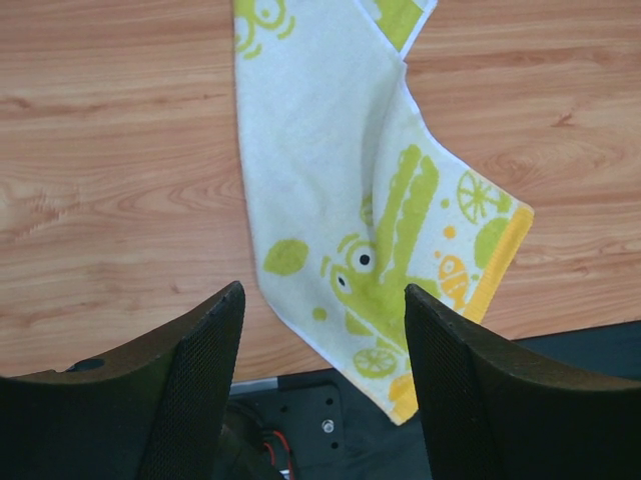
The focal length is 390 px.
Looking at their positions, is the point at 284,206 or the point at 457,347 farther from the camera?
the point at 284,206

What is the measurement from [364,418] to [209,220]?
223mm

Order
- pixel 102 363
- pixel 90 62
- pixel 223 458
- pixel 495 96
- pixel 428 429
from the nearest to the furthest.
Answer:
pixel 102 363, pixel 428 429, pixel 223 458, pixel 90 62, pixel 495 96

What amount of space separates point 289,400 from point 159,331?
0.27 m

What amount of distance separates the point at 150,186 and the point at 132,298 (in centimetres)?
9.7

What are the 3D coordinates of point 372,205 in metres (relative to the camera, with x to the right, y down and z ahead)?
(0.040, -0.033, 0.350)

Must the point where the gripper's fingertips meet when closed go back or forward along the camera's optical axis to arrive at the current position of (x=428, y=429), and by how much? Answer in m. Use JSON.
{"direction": "back", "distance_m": 0.035}

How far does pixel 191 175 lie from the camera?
33.4 centimetres

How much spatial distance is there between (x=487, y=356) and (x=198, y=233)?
0.964ft

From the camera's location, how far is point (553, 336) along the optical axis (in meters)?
0.37

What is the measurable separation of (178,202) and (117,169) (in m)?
0.06

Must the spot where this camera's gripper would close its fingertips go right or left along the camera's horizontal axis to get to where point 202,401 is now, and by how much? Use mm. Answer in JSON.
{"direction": "left", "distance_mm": 30}

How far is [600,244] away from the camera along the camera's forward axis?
377mm

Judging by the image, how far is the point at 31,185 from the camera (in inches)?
12.62

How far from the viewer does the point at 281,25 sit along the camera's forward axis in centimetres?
33.3

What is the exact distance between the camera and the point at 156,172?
0.33 meters

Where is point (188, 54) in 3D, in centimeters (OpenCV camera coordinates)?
(-11.9, -16.2, 33.2)

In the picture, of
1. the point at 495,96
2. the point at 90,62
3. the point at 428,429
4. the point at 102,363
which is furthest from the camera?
the point at 495,96

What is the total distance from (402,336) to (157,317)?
0.21 metres

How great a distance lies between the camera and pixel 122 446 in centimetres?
6.2

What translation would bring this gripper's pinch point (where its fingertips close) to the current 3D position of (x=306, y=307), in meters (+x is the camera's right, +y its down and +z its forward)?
(-0.016, 0.035, 0.188)

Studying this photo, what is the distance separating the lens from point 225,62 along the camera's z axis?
335 millimetres

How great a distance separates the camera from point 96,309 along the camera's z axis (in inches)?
12.90

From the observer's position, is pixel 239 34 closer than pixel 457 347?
No

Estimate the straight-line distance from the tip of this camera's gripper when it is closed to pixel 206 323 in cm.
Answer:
5.6

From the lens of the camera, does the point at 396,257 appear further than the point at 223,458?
Yes

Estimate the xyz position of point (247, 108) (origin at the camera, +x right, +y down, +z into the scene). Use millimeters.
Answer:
(-68, -115, 332)
